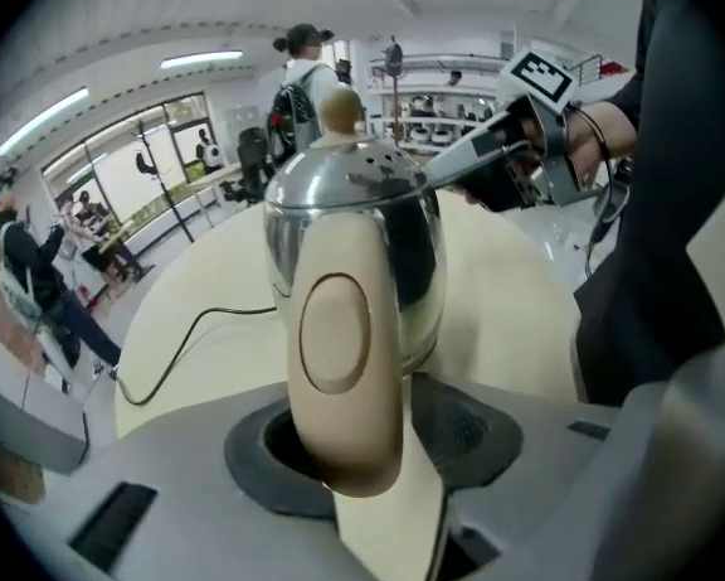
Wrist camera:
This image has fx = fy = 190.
### Can you tell me which is farther away, pixel column 233, row 369 or pixel column 449, row 130?
Pixel column 449, row 130

### depth of pixel column 205, row 226
(Unit: feet)
8.8 feet

### Pixel column 224, row 148 vs pixel column 408, row 401, which is nearer the lens?
Pixel column 408, row 401

### What's the z-distance of pixel column 200, row 223 from the camera (feet)?
9.3 feet

### Could you estimate how far pixel column 198, row 295 is from the camera (feet)?
1.1 feet

### Q: distance between pixel column 408, row 401 and pixel column 224, row 148 (feet)?
17.8 feet

